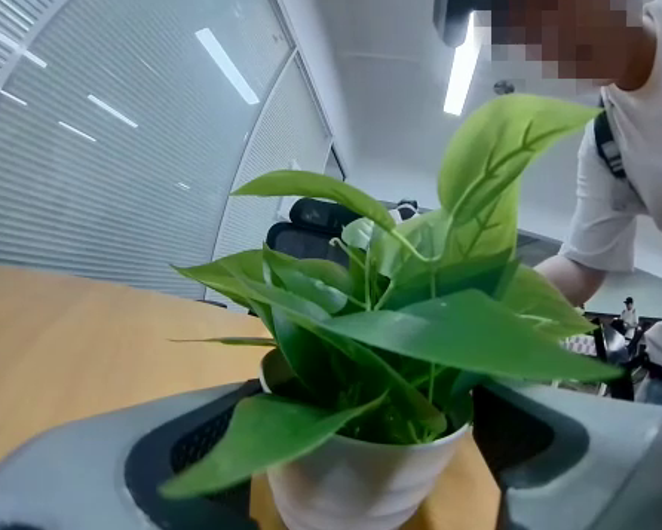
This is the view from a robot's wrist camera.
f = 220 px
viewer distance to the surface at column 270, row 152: 4.8 feet
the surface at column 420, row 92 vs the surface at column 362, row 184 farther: the surface at column 362, row 184
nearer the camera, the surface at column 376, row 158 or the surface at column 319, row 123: the surface at column 319, row 123
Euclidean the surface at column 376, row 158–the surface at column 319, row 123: 5.5 feet
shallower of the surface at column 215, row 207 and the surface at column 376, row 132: the surface at column 215, row 207
